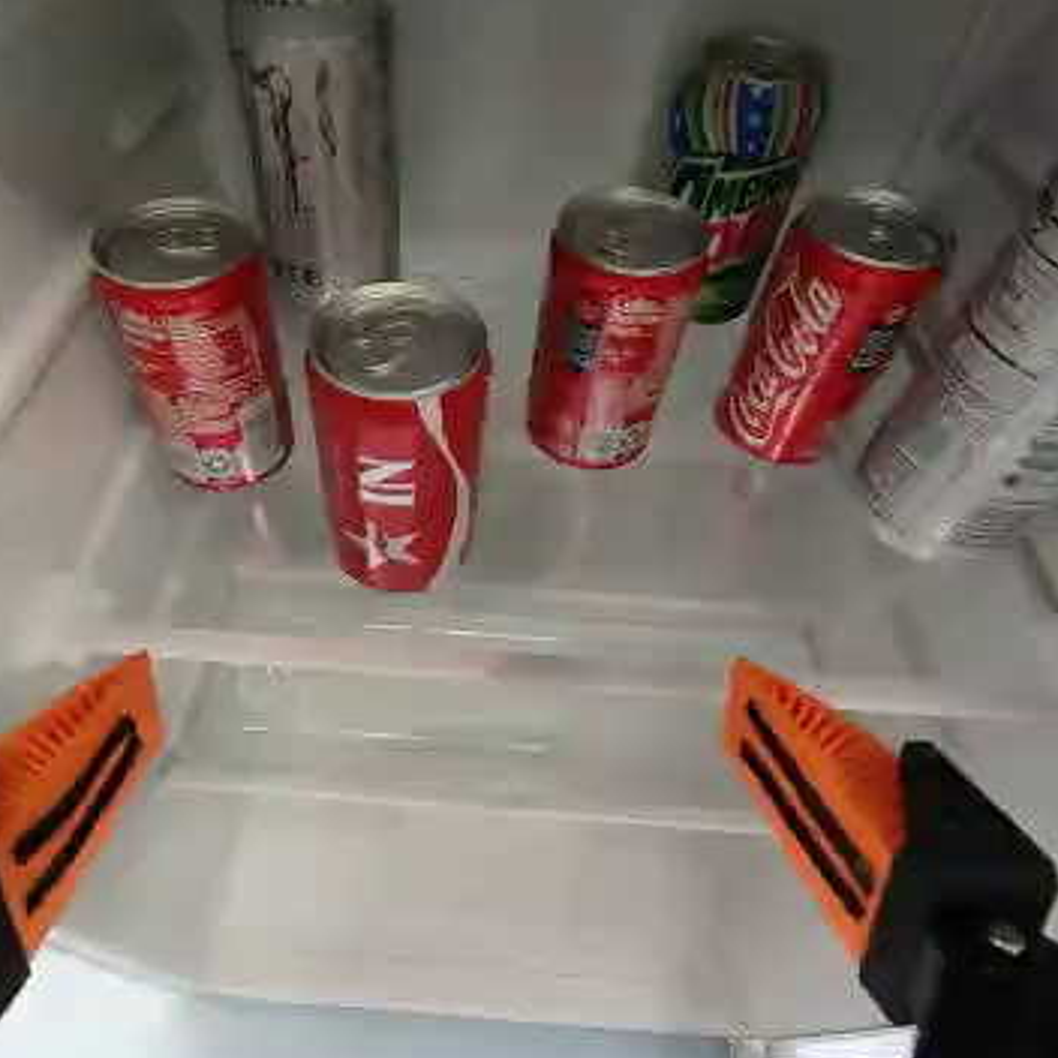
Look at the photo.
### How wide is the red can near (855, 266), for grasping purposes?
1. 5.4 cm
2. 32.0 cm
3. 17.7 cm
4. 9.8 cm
1

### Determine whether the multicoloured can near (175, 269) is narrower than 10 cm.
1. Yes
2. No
1

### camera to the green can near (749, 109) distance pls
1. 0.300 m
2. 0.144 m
1

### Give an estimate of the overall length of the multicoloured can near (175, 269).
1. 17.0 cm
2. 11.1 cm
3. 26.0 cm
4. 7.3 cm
2

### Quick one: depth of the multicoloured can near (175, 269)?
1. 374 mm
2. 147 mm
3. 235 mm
3

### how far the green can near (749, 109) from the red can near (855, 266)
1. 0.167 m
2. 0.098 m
2

